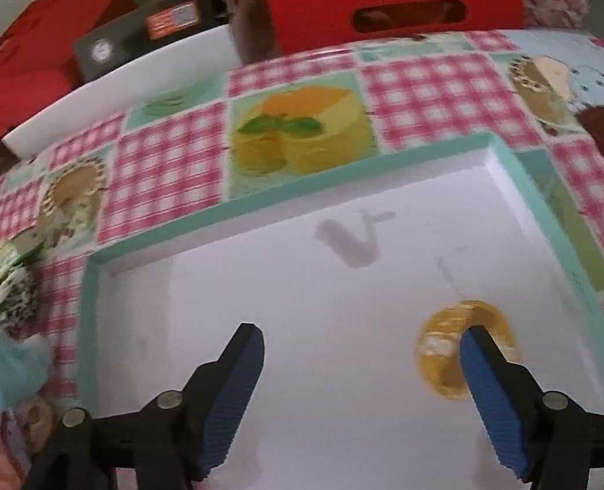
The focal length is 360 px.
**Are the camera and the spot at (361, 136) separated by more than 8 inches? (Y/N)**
Y

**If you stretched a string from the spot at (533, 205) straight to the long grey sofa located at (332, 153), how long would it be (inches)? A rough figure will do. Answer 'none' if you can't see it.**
none

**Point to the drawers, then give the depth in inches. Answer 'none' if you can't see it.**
none

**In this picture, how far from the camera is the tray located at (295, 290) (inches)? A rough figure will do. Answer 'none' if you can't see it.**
8 inches

